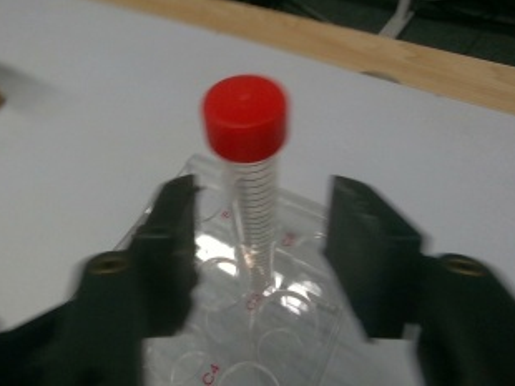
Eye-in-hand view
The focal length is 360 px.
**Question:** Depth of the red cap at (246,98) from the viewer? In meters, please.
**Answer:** 0.083 meters or so.

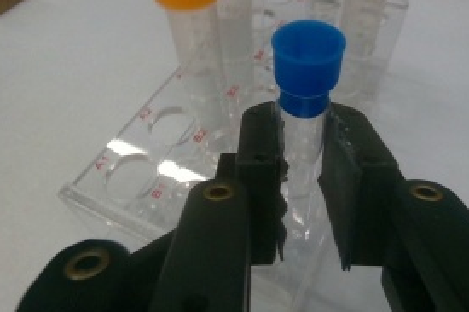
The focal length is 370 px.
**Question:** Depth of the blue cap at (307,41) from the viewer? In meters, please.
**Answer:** 0.070 meters or so.

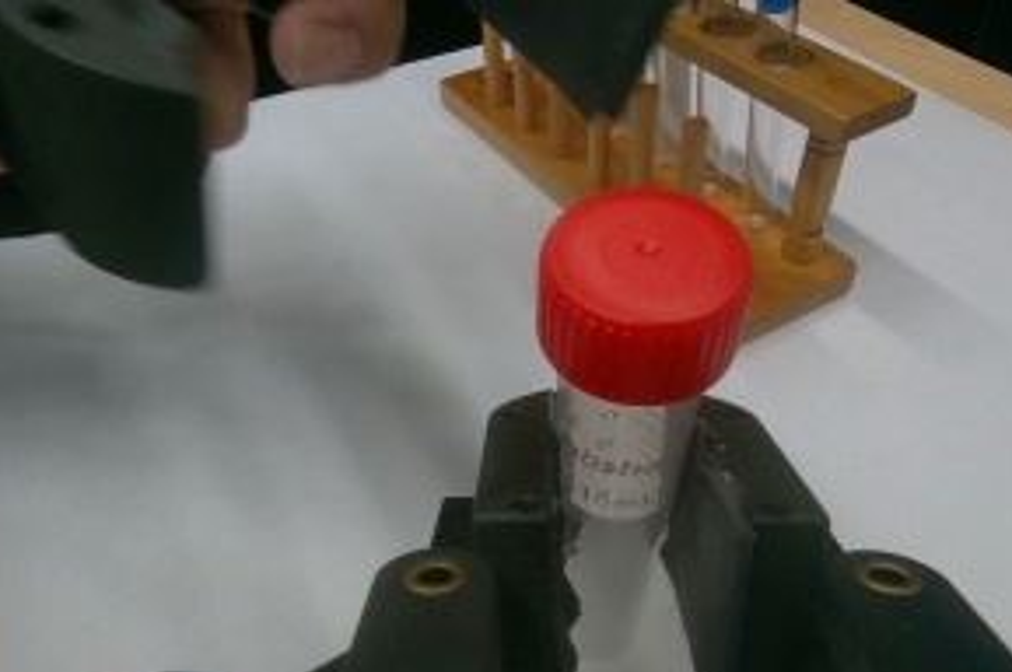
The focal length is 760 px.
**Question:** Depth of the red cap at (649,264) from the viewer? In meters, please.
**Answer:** 0.064 meters or so.

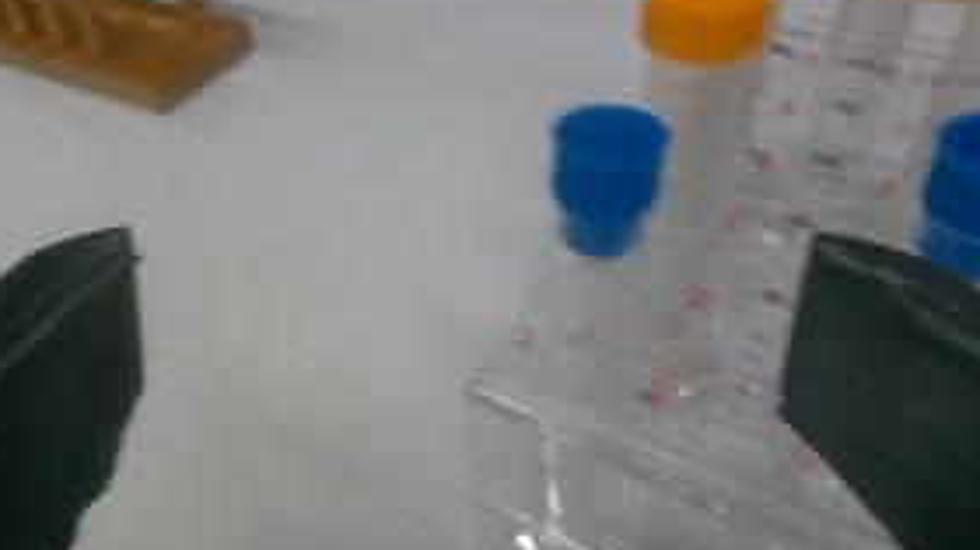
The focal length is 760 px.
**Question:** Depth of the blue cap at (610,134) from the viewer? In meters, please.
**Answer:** 0.108 meters or so.

